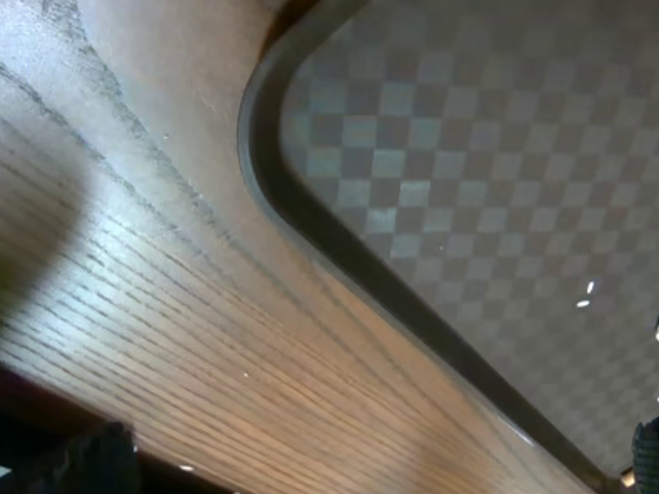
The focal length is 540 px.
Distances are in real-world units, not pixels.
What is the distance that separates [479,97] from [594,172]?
6.8cm

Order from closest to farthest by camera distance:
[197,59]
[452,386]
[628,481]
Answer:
[197,59]
[452,386]
[628,481]

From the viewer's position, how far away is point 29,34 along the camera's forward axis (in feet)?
0.559

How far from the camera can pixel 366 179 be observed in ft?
0.691

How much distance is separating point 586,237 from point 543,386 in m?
0.099

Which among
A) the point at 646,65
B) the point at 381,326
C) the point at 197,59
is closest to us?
the point at 197,59

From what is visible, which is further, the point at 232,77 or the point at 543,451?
the point at 543,451

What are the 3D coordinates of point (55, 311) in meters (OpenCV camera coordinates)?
(-0.108, 0.026, 0.224)

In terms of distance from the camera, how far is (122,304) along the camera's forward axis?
0.745 ft

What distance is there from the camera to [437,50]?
0.188m

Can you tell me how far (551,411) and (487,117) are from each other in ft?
0.643

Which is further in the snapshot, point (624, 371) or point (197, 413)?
point (624, 371)

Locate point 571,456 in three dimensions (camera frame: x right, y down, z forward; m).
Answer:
(0.158, 0.137, 0.336)

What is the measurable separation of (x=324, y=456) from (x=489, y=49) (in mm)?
225

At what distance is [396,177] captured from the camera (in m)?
0.212

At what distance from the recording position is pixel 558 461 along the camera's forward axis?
33.0 cm

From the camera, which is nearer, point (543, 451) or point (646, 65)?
point (646, 65)

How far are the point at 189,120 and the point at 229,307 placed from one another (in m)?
0.083

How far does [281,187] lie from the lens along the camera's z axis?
0.203 metres

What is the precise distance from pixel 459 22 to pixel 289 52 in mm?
59

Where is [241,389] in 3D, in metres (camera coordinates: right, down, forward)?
(-0.042, 0.068, 0.263)

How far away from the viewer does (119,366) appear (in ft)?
0.802

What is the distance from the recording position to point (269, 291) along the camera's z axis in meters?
0.234
